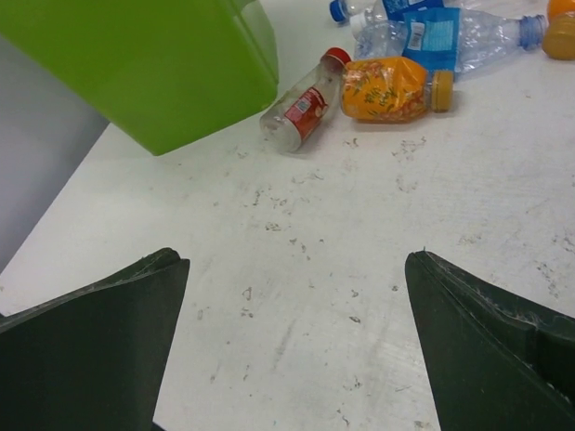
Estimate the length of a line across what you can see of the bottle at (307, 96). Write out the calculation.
Real size ≈ 5.2 cm
Edges: (296, 84), (325, 114)
Size in pixels = sqrt((325 - 296)^2 + (114 - 84)^2) = 42 px
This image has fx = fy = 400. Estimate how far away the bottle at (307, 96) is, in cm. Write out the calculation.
Distance = focal length * real size / size in pixels = 400 * 5.2 / 42 = 49.5 cm
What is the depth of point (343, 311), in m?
0.367
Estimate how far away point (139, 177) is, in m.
0.617
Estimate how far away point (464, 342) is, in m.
0.098
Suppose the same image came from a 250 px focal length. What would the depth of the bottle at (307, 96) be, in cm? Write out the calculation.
Distance = focal length * real size / size in pixels = 250 * 5.2 / 42 = 31.0 cm
